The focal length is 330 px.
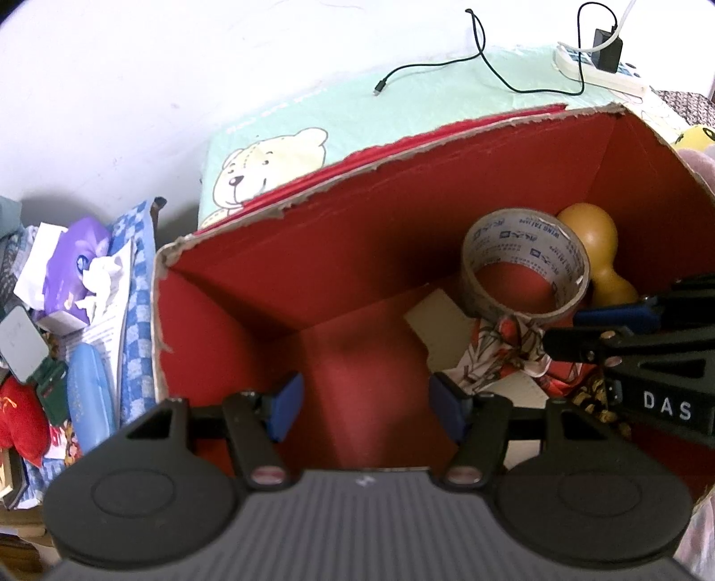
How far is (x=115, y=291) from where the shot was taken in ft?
1.090

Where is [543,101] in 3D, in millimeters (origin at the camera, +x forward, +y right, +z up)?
(349, 240, 266)

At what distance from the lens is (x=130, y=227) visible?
386 mm

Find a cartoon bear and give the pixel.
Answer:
(273, 166)

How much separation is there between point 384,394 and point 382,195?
0.129 metres

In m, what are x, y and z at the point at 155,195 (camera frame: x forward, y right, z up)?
(0.492, -0.386, 0.184)

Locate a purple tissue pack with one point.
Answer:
(76, 264)

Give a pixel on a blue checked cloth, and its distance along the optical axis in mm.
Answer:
(139, 277), 337 mm

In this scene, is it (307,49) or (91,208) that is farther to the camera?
(91,208)

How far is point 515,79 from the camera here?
0.382 m

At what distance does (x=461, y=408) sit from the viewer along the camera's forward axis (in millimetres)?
102

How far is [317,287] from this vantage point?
0.208m

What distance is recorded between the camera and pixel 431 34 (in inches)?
15.77

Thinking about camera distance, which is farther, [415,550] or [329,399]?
[329,399]

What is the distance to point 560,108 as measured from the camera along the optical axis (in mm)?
144

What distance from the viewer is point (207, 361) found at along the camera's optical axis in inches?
5.77

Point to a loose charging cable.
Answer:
[500,80]

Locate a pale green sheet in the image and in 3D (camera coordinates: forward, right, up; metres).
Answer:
(447,90), at (0.385, 0.110, 0.285)

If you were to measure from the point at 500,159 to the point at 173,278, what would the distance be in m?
0.182

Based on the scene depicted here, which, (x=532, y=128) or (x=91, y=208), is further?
(x=91, y=208)

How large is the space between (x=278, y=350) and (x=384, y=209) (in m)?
0.136

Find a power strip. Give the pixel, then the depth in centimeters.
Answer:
[599, 74], 33.7 centimeters

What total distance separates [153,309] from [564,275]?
0.243m
